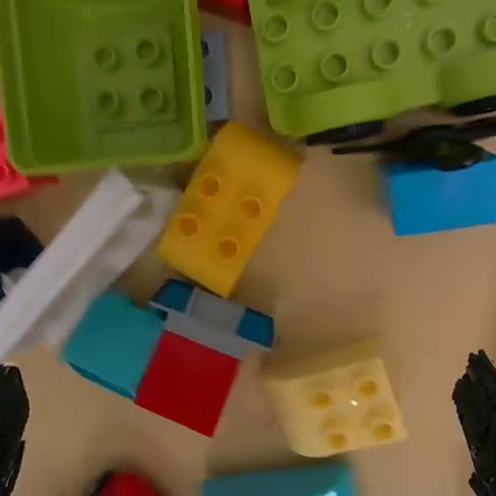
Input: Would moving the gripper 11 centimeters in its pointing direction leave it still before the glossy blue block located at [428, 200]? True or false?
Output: false
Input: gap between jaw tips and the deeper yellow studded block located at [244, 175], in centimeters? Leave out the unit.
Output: 8.0
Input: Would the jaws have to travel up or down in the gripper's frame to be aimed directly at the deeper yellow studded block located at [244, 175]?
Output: up
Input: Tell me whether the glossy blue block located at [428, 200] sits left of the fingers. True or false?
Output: false
